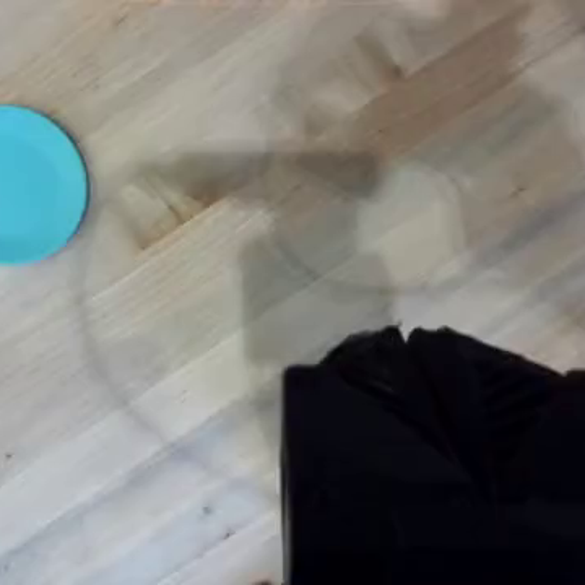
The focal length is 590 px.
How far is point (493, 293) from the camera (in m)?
0.468
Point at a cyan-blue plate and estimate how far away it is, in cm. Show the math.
Pixel: (5, 171)
Edges: (5, 106), (5, 264)
Span in the image = 264 - 106 = 158 px
True span ≈ 11.4 cm
Distance = focal length · true span / span in the image = 590 · 11.4 / 158 = 42.6 cm
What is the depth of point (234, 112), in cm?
44.1
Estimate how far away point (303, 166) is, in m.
0.448
